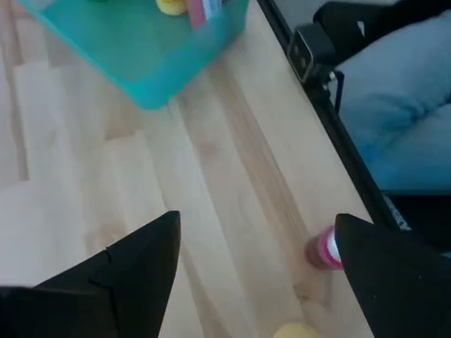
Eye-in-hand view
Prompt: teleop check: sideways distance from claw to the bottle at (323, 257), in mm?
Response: 58 mm right

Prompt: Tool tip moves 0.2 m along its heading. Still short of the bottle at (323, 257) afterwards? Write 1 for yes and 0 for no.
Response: 0

